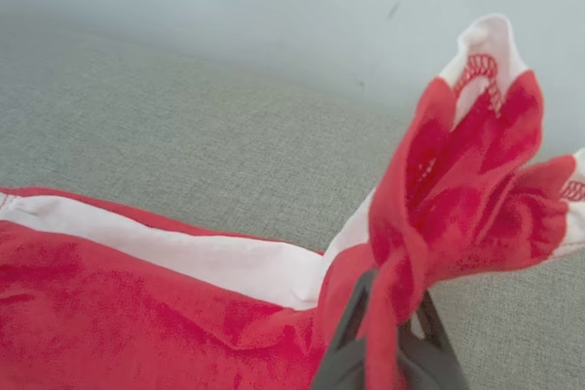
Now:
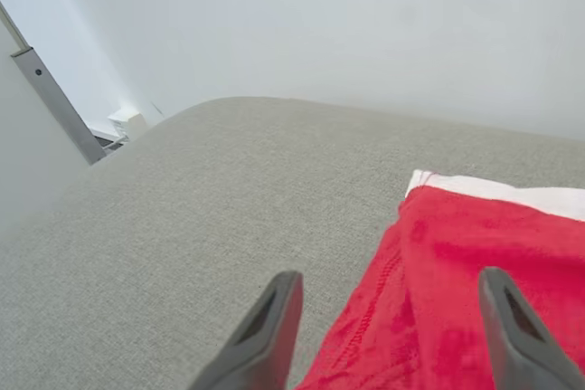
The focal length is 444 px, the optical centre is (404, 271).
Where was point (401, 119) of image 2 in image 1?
[17, 48]
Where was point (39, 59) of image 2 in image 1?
out of view
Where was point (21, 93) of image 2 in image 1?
out of view
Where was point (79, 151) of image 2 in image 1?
out of view
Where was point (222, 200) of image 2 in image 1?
out of view
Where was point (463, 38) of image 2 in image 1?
out of view
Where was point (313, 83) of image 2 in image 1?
out of view
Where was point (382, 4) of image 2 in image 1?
out of view
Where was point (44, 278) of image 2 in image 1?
out of view
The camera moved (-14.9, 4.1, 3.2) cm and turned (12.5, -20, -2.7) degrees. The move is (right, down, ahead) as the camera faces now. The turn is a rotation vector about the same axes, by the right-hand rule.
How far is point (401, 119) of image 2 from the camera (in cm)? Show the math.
Same point in image 1: (17, 48)
Lens distortion: too large to triangulate
Depth by eye ≈ 40.1 cm
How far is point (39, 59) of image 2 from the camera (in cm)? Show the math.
Same point in image 1: out of view, so can't triangulate
Depth by eye ≈ 91.4 cm
